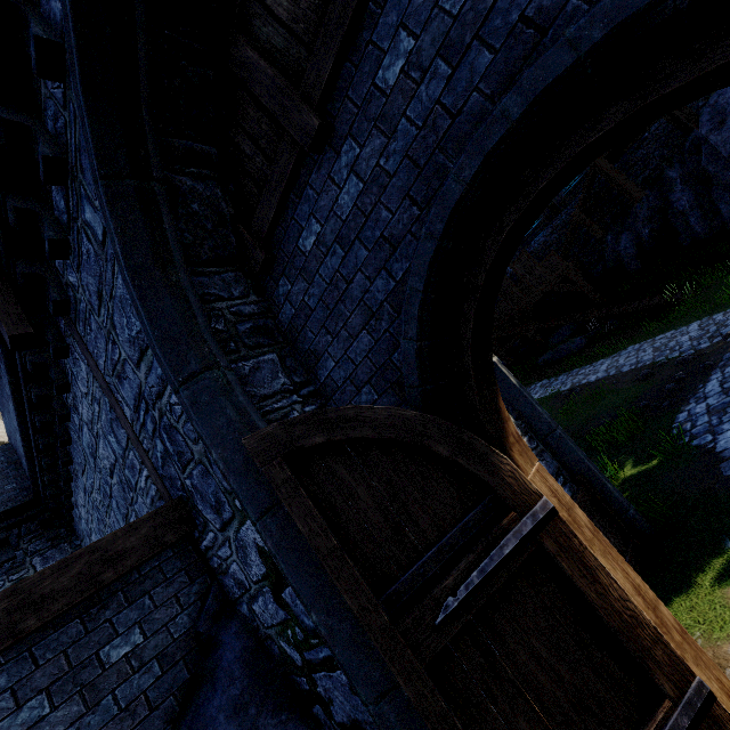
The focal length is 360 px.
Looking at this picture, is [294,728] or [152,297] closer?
[152,297]

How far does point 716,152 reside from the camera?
15773 millimetres

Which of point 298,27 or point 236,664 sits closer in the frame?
point 298,27

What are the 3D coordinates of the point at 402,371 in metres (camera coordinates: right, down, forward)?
(0.30, 0.05, 2.96)

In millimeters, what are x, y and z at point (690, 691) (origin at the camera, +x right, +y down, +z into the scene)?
(1790, 1796, 2006)

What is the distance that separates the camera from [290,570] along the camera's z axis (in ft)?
8.25

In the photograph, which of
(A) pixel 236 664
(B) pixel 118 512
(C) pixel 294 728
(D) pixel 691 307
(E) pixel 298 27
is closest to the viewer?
(E) pixel 298 27

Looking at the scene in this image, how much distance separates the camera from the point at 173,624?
12.8ft

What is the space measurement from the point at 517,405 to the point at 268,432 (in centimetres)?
419

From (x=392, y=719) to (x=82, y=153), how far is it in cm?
515

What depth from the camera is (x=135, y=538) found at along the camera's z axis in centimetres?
378

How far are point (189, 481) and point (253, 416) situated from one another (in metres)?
1.68

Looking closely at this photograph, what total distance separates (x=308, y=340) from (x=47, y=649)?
146 inches

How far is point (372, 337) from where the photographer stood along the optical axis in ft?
10.0

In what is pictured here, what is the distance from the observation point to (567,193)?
70.7ft

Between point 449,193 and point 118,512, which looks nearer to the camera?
point 449,193

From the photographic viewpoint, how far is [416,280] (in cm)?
235

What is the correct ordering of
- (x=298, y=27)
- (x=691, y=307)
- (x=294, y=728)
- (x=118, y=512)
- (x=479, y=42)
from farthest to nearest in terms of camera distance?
1. (x=691, y=307)
2. (x=118, y=512)
3. (x=294, y=728)
4. (x=298, y=27)
5. (x=479, y=42)

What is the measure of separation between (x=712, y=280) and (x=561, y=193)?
9599 mm

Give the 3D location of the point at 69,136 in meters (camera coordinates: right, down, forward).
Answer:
(-2.84, -2.19, 3.50)

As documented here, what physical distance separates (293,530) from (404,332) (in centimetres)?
159

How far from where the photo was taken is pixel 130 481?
17.7ft

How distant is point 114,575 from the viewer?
3.53 meters
